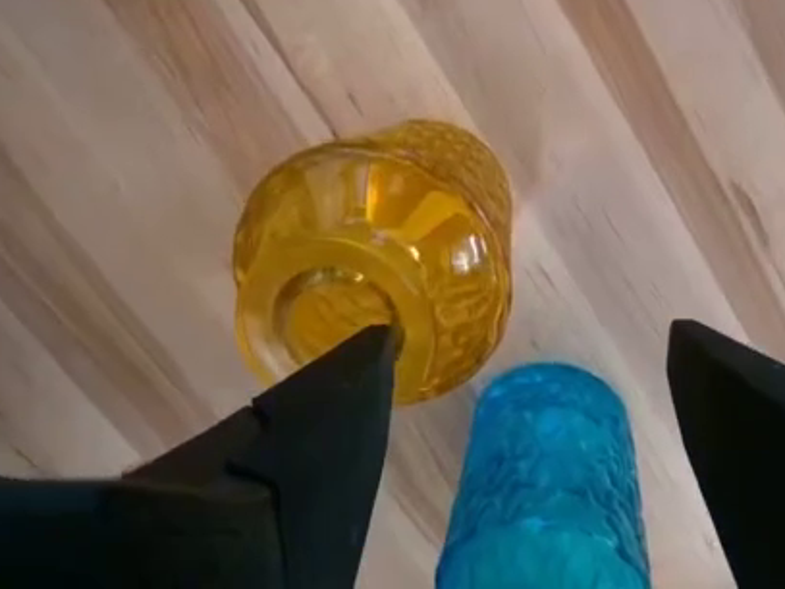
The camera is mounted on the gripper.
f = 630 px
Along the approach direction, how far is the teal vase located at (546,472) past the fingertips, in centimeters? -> 5.7 centimeters.
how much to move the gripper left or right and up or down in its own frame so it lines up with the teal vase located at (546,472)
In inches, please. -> Right by 0.4 inches, down by 3.0 inches.
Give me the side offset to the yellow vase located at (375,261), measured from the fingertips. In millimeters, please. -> Left by 31 millimeters.
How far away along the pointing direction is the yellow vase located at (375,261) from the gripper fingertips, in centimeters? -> 2.5 centimeters.
